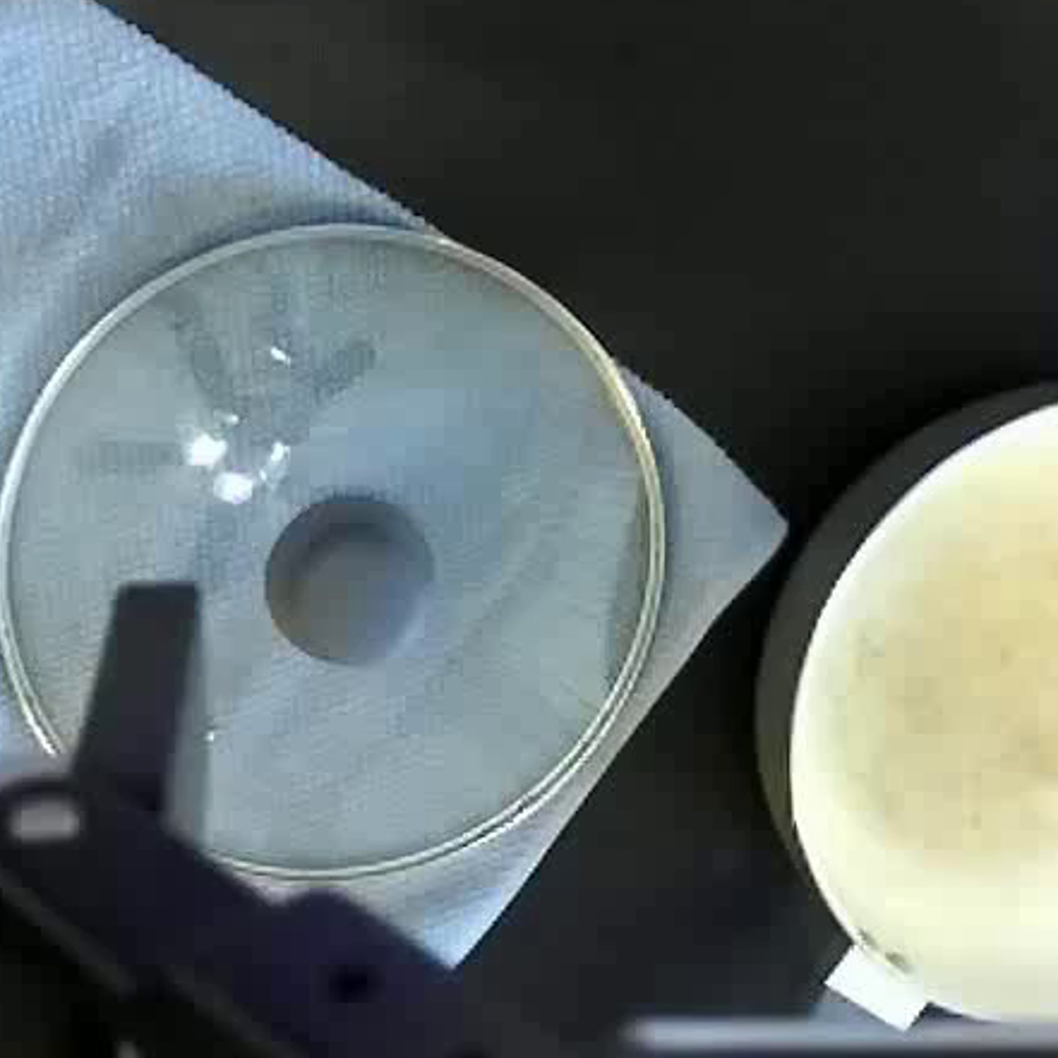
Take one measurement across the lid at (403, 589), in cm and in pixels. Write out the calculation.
Physical size ≈ 26.3 cm
Edges: (60, 367), (610, 723)
Size in the image = sqrt((610 - 60)^2 + (723 - 367)^2) = 655 px
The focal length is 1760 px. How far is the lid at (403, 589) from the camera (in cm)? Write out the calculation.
Distance from the camera = focal length * physical size / size in the image = 1760 * 26.3 / 655 = 70.7 cm
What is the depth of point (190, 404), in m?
0.675
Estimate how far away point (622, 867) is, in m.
0.742
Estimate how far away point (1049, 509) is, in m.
0.697
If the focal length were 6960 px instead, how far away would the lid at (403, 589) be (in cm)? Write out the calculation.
Distance from the camera = focal length * physical size / size in the image = 6960 * 26.3 / 655 = 279.5 cm
